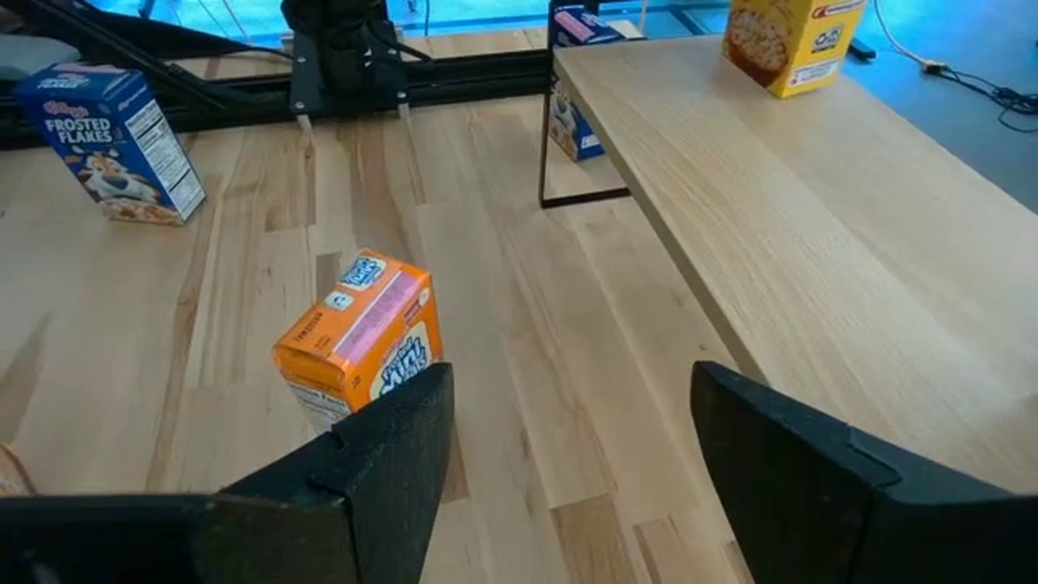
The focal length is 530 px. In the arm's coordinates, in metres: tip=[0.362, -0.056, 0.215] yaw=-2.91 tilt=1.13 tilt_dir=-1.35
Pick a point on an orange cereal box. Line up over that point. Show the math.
Orange cereal box: at (787, 34)
Going straight down, the gripper lands: below the picture
Offset right in the picture ≈ 0.153 m
Offset up in the picture ≈ 0.282 m
Picture right, in the arm's axes = (cos(yaw), sin(yaw)) = (cos(-2.91), sin(-2.91)) = (-0.973, -0.230)
Picture up, in the arm's axes = (-sin(yaw), cos(yaw)) = (0.230, -0.973)
Move = offset right · picture right + offset up · picture up = 0.153 · (-0.973, -0.230) + 0.282 · (0.230, -0.973) = (-0.084, -0.310) m
New position = tip + move = (0.362, -0.056) + (-0.084, -0.310) = (0.278, -0.366) m
Length of the move = √((-0.084)² + (-0.310)²) = 0.321 m
Lined up before the move (within 0.02 m)? 0.321 ≥ 0.02, so no
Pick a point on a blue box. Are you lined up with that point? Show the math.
Blue box: at (581, 31)
Going straight down, the gripper lands: below the picture
Offset right in the picture ≈ 0.038 m
Offset up in the picture ≈ 0.425 m
Picture right, in the arm's axes = (cos(yaw), sin(yaw)) = (cos(-2.91), sin(-2.91)) = (-0.973, -0.230)
Picture up, in the arm's axes = (-sin(yaw), cos(yaw)) = (0.230, -0.973)
Move = offset right · picture right + offset up · picture up = 0.038 · (-0.973, -0.230) + 0.425 · (0.230, -0.973) = (0.061, -0.422) m
New position = tip + move = (0.362, -0.056) + (0.061, -0.422) = (0.423, -0.478) m
Length of the move = √(0.061² + (-0.422)²) = 0.426 m
Lined up (within 0.02 m)? 0.426 ≥ 0.02, so no
